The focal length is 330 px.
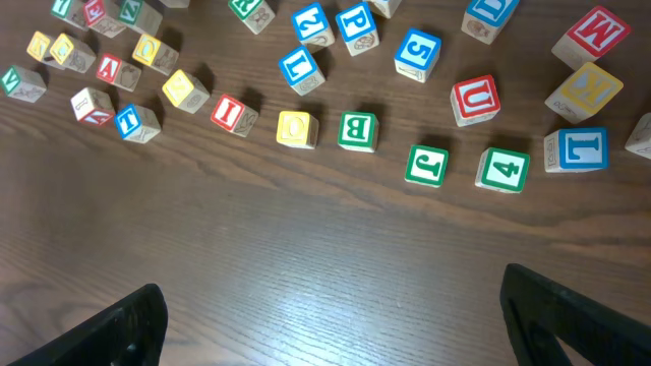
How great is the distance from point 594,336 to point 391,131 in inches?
10.18

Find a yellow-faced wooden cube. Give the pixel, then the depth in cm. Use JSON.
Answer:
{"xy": [297, 128], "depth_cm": 30.3}

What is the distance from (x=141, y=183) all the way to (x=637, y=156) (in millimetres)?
477

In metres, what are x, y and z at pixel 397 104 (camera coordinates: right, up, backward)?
(0.070, 0.072, -0.309)

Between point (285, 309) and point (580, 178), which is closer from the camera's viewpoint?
point (580, 178)

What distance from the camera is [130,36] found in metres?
0.404

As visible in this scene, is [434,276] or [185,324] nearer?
[434,276]

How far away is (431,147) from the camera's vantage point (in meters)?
0.269

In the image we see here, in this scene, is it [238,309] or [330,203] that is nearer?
[330,203]

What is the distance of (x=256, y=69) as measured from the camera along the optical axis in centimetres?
35.2

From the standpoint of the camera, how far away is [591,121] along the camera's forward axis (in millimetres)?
265

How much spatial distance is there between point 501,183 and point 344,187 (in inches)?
5.29

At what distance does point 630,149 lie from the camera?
0.837 ft

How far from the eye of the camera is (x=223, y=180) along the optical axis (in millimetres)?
356

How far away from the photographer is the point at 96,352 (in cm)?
6.8

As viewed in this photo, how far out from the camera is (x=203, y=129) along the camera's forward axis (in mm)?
366

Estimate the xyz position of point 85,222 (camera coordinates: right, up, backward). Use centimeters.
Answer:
(-29.4, -5.1, -40.7)

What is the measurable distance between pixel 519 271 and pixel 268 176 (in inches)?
10.98
